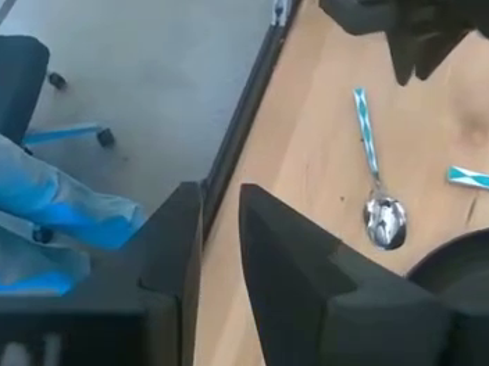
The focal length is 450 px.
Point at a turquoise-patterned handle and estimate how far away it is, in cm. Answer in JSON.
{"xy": [461, 176], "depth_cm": 43.5}
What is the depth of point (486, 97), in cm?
46.5
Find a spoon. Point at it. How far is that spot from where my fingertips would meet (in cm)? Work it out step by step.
Where the fingertips would meet: pixel (225, 211), depth ~ 10.9 cm
Spoon: pixel (384, 210), depth ~ 44.6 cm
Forward = object depth - fingertip depth = 44.6 - 10.9 = 33.7 cm
Right of the fingertips ~ 19.1 cm
Down from the fingertips ~ 5.6 cm
Straight-line distance = sqrt(forward**2 + right**2 + down**2) = sqrt(33.7**2 + 19.1**2 + 5.6**2) = 39.1 cm
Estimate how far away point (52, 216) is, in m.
1.20
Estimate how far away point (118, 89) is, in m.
1.75
